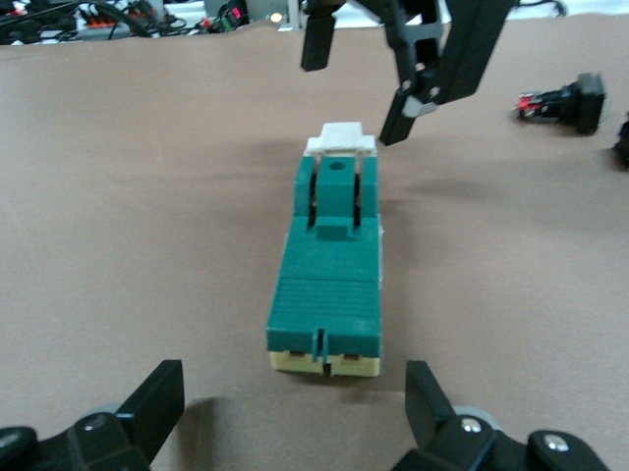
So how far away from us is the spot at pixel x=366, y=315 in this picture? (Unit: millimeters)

144 mm, roughly.

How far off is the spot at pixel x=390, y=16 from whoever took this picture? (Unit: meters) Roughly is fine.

Roughly 0.21 m.

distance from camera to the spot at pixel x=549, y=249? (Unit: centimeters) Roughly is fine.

The camera is 21 cm from the spot at pixel x=549, y=249.

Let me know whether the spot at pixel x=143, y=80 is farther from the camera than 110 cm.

No.

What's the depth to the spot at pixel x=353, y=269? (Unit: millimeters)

Looks like 161 mm.

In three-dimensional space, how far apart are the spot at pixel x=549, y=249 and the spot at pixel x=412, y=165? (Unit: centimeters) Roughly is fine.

Straight line: 11 cm.

